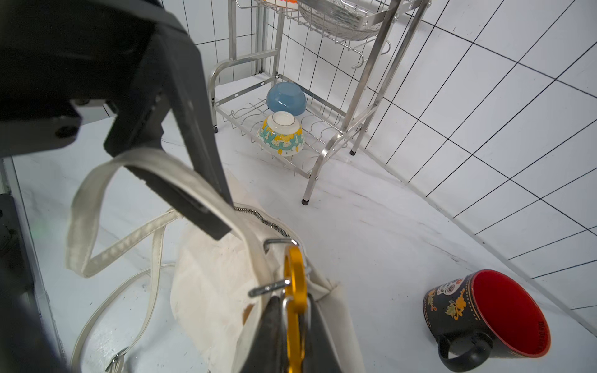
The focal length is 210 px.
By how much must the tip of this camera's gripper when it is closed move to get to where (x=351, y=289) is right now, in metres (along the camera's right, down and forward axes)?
(0.112, 0.127, 0.290)

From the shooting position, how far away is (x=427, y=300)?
38.2 centimetres

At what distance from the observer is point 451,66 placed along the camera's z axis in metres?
0.424

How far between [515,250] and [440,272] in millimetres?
196

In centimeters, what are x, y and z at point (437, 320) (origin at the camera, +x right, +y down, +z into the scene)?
(24.7, 20.9, 35.0)

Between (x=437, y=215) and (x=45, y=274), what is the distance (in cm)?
77.4

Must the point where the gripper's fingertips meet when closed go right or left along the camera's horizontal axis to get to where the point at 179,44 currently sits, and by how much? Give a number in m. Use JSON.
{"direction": "left", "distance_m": 0.043}

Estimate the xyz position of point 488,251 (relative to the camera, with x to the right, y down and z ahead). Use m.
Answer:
(0.451, 0.137, 0.472)

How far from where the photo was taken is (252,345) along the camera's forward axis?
66 millimetres

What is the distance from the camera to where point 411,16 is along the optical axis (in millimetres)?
413

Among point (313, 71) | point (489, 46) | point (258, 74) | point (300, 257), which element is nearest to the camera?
point (300, 257)

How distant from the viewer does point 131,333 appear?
0.305 meters

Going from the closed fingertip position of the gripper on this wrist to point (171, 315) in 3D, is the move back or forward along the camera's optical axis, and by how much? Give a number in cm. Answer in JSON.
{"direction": "forward", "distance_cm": 22.9}

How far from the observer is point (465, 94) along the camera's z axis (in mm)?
427

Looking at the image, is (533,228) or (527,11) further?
(533,228)

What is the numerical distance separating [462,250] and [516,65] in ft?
1.136

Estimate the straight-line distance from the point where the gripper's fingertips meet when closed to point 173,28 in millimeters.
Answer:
119

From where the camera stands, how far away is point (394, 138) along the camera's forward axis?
57.1 centimetres

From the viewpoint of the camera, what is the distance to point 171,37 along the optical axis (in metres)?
0.079

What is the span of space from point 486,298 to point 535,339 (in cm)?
6.2

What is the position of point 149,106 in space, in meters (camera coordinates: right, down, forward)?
(-0.061, -0.033, 0.091)

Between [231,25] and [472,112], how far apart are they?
1.738 ft

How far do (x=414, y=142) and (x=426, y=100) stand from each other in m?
0.099

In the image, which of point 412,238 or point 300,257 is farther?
point 412,238

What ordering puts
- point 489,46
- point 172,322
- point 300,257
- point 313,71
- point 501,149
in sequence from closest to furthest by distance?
point 300,257 < point 172,322 < point 489,46 < point 501,149 < point 313,71

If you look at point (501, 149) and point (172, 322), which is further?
point (501, 149)

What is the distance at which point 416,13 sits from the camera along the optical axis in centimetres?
36.7
